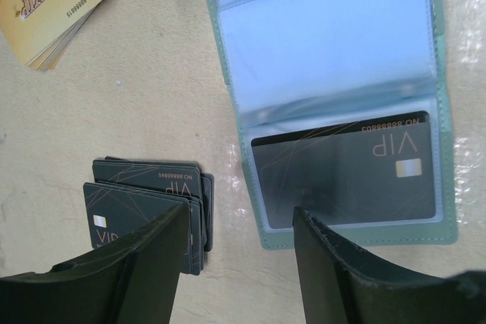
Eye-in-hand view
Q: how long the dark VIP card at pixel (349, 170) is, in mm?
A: 86 millimetres
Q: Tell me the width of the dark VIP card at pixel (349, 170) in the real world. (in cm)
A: 5.3 centimetres
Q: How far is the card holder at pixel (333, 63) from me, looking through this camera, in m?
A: 0.136 metres
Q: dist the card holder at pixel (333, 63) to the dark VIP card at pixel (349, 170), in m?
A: 0.052 metres
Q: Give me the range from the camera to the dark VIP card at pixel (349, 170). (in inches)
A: 5.7 inches
